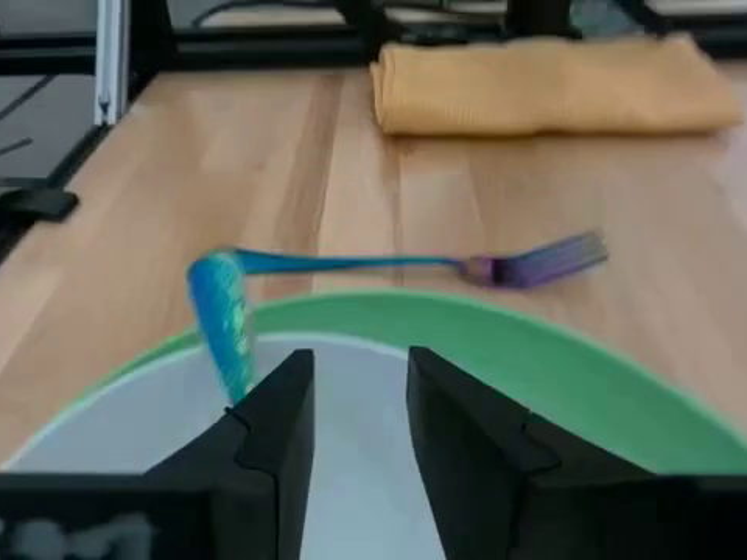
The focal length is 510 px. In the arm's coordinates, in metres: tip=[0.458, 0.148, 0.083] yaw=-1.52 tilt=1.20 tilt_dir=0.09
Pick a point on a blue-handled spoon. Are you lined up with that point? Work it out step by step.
Blue-handled spoon: pixel (223, 318)
Going straight down, the gripper lands at: (363, 478)
Offset right in the image: about -0.036 m
Offset up in the image: about 0.029 m
Image right, in the arm's axes = (cos(yaw), sin(yaw)) = (cos(-1.52), sin(-1.52)) = (0.051, -0.999)
Image up, in the arm's axes = (-sin(yaw), cos(yaw)) = (0.999, 0.051)
Move = offset right * image right + offset up * image up = -0.036 * (0.051, -0.999) + 0.029 * (0.999, 0.051) = (0.027, 0.037) m
Goal = tip + move = (0.458, 0.148) + (0.027, 0.037) = (0.485, 0.185) m
Length of the move = sqrt(0.027^2 + 0.037^2) = 0.046 m
Lined up (within 0.02 m)? 0.046 >= 0.02, so no
